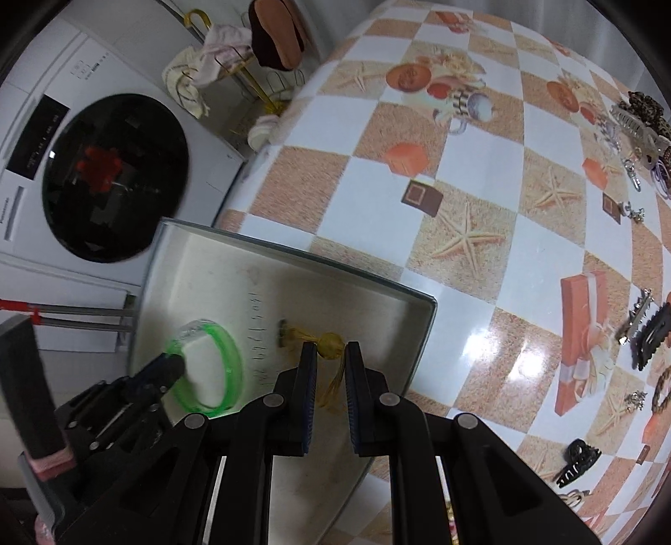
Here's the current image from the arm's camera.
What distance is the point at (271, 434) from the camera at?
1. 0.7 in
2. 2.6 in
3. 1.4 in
2. 2.6 in
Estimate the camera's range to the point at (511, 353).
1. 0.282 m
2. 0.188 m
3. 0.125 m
3. 0.125 m
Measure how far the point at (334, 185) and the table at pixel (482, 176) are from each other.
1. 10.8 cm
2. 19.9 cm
1. 10.8 cm
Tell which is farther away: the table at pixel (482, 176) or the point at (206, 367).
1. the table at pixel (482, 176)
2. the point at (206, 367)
2. the point at (206, 367)
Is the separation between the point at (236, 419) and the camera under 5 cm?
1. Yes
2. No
2. No
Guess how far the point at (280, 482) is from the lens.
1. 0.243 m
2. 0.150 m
2. 0.150 m
